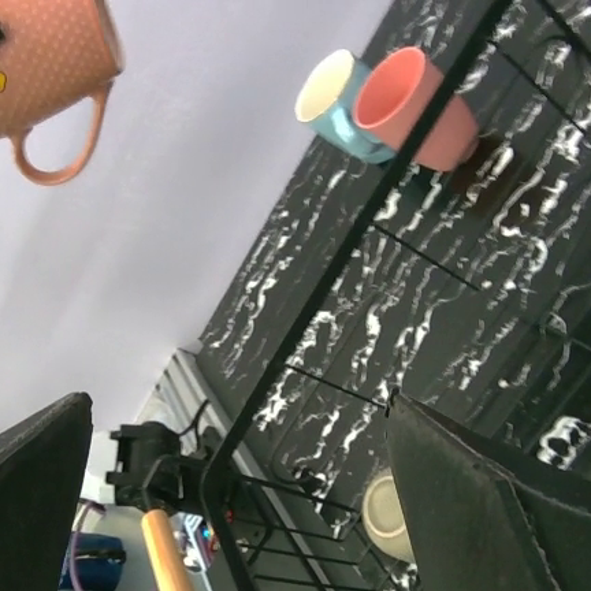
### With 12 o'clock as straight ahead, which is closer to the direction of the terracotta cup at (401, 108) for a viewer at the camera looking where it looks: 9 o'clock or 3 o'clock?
3 o'clock

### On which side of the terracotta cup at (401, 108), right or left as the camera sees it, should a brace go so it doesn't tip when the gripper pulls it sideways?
left

